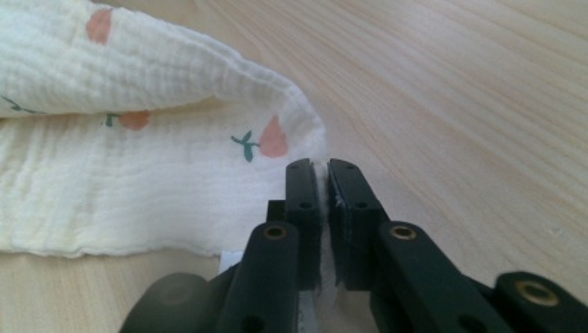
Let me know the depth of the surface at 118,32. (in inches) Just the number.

4.1

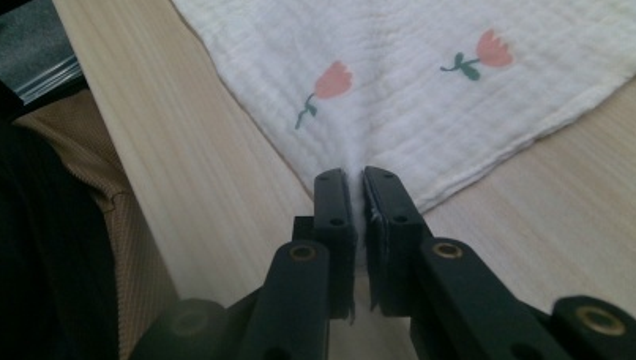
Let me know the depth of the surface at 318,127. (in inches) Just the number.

5.1

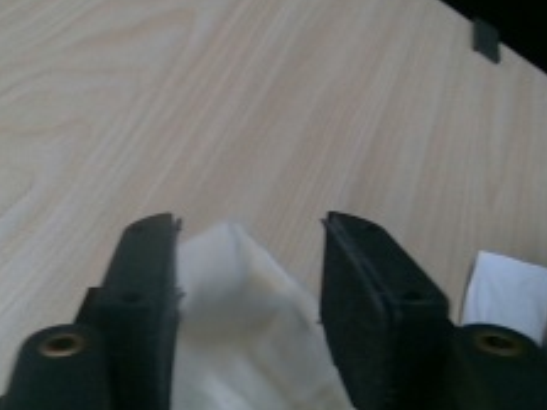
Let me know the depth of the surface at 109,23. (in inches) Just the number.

8.4

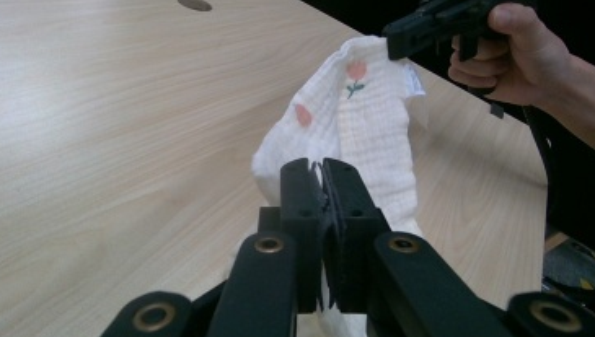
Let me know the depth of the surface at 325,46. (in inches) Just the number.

21.2

